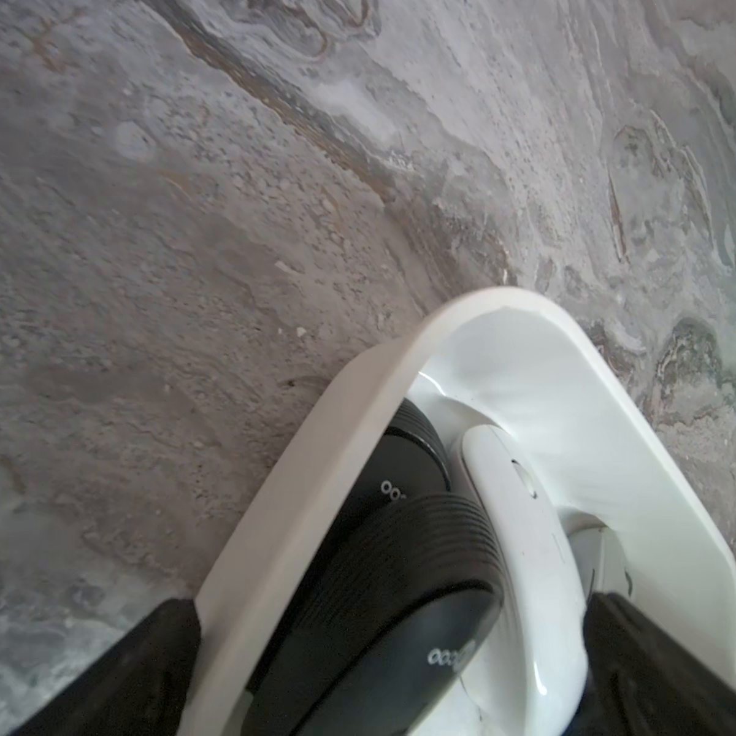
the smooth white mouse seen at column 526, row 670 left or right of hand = right
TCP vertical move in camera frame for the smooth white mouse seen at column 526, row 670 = down
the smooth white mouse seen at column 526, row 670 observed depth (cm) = 13
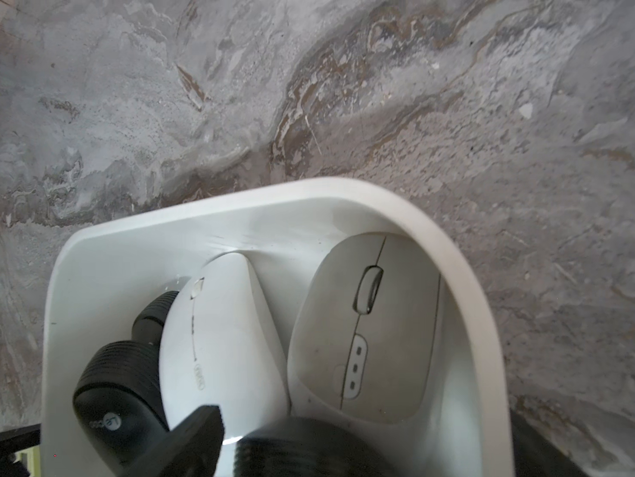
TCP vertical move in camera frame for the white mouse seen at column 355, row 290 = up
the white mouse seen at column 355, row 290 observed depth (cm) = 11
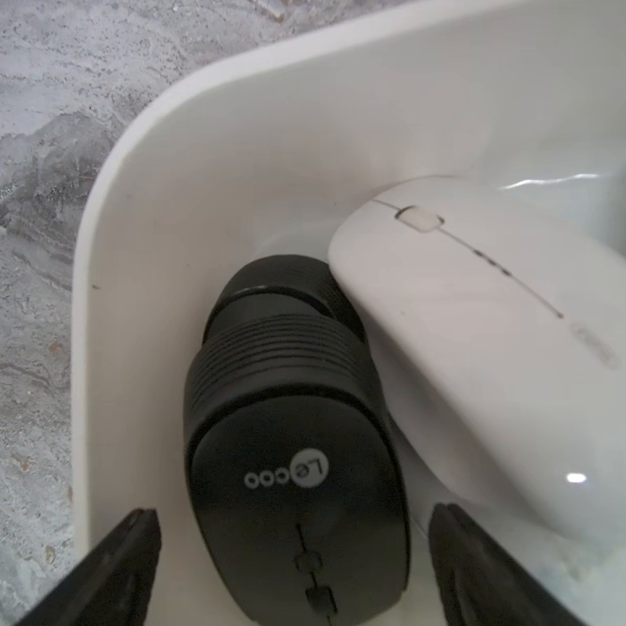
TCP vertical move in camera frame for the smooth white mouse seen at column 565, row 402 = up
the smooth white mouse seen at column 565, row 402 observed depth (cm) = 7
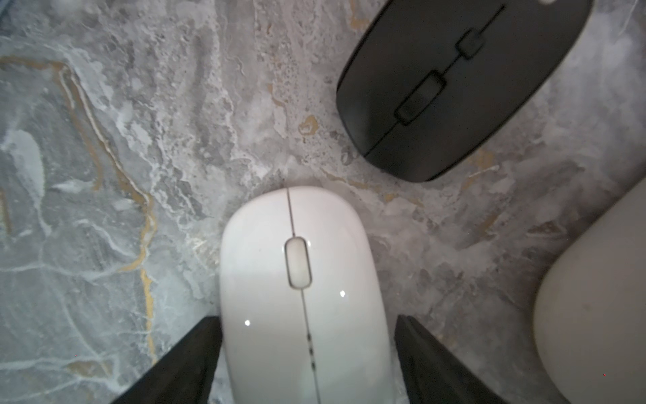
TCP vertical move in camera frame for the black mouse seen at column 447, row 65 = up
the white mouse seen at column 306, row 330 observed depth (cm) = 7
